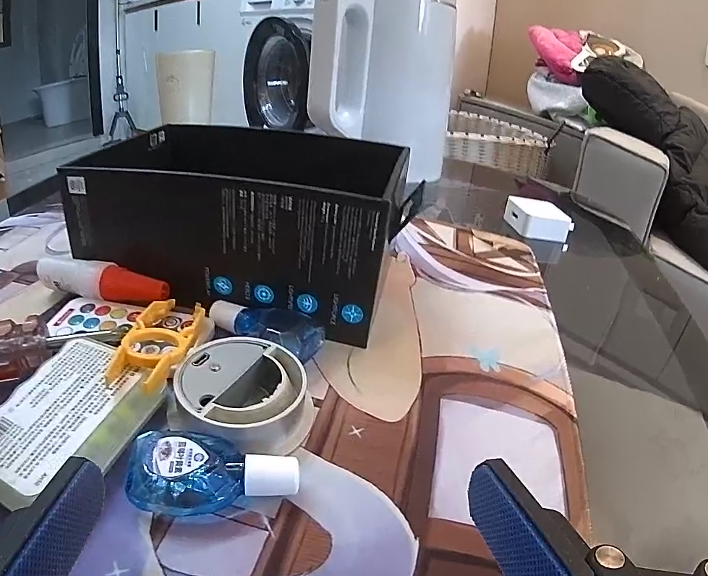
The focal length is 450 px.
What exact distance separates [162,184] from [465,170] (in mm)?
463

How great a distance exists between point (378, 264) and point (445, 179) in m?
0.36

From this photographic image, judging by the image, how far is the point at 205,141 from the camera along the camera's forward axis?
0.960ft

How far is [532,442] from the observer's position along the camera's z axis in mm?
172

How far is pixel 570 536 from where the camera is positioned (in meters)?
0.07

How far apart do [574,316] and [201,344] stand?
0.23 metres

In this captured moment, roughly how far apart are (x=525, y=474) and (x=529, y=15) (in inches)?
67.05

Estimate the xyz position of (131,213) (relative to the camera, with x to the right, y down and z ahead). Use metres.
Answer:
(-0.108, -0.040, 0.198)

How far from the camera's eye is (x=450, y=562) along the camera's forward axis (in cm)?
12.1

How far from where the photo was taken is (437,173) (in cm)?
50.2

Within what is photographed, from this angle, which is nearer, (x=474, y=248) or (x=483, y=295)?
(x=483, y=295)

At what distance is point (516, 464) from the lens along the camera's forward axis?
0.526ft

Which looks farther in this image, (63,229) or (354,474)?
(63,229)

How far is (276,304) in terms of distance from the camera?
209mm

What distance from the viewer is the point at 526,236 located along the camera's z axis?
385 mm

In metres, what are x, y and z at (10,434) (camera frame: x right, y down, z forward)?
(-0.117, 0.048, 0.112)

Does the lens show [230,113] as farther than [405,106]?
Yes
